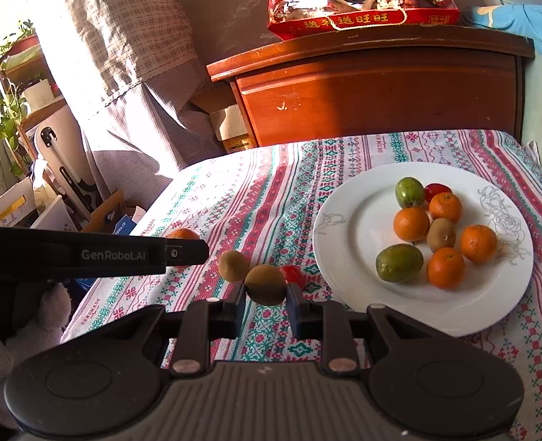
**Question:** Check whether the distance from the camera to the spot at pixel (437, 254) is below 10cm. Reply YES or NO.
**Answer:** NO

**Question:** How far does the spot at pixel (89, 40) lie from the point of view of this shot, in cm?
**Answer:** ~37.5cm

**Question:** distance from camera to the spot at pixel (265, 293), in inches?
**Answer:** ~5.3in

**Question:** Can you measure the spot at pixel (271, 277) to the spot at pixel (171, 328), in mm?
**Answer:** ~64mm

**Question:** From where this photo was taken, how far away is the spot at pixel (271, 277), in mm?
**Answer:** ~136mm

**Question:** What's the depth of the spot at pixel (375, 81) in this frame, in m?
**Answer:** ~0.303m

